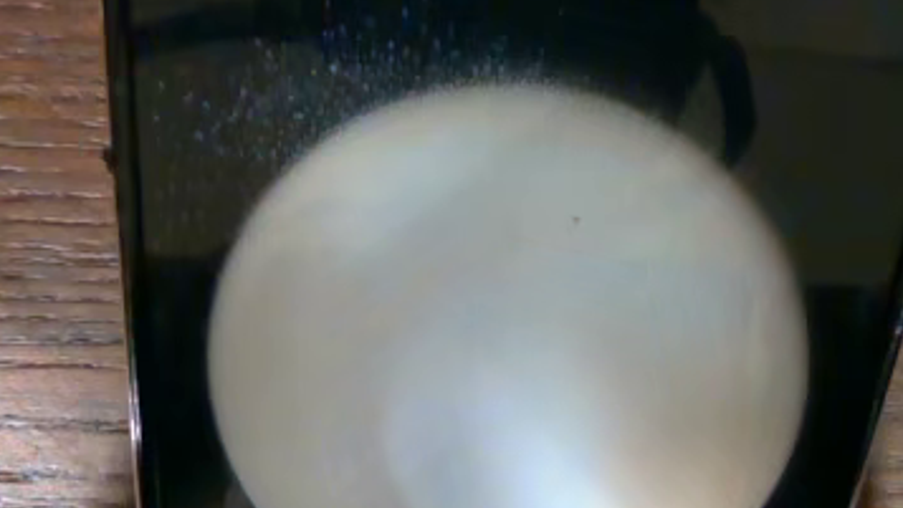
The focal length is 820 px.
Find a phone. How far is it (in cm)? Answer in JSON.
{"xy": [782, 29], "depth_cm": 7.2}
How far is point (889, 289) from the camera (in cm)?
8.1
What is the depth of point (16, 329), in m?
0.085
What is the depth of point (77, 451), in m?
0.090
